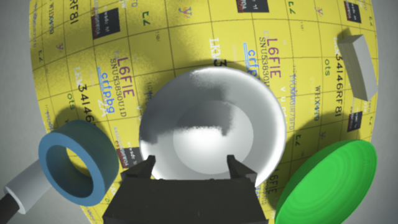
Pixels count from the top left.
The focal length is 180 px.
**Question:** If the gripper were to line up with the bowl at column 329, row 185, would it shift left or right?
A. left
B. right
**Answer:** B

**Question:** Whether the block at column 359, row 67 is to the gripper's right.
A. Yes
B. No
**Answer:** A

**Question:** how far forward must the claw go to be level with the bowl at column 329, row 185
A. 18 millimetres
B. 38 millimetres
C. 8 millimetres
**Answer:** B

